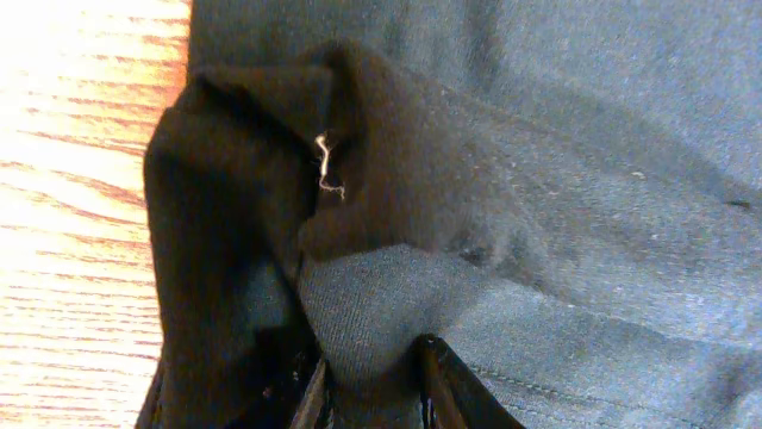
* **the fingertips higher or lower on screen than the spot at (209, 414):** higher
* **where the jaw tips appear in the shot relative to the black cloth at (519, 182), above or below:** below
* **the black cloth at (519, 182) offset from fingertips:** right: 3.9 cm, then up: 3.3 cm, then forward: 2.9 cm
